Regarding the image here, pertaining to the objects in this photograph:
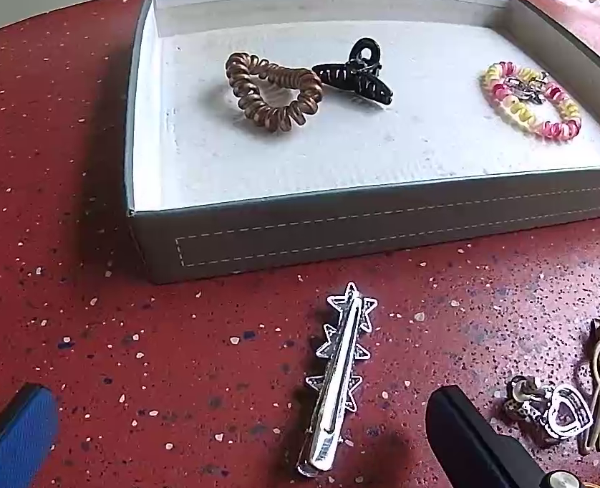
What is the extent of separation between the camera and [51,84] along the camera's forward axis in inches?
9.60

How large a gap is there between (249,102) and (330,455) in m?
0.155

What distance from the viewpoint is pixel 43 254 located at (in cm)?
15.8

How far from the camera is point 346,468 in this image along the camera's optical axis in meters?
0.115

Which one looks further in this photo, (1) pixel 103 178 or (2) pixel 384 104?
(2) pixel 384 104

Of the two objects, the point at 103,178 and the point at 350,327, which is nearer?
the point at 350,327

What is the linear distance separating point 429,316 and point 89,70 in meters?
0.251

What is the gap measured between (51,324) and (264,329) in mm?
77

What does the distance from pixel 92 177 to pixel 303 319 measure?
0.391 ft

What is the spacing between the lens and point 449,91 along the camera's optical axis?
235 mm

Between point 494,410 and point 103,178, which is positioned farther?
point 103,178

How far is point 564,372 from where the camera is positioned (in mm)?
135

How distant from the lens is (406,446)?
119mm

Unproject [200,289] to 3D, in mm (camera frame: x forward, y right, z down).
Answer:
(150, -34, 16)

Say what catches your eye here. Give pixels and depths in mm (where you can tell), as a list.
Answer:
- pink-yellow coil tie [531, 100]
- silver star hair clip [336, 380]: 124 mm
- small silver charm [548, 412]: 119 mm
- brown coil hair tie [272, 93]
- grey tray [379, 229]: 150 mm

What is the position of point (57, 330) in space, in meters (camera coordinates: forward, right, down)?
(0.137, -0.085, 0.030)

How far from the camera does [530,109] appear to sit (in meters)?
0.232

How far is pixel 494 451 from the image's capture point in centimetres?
8.0
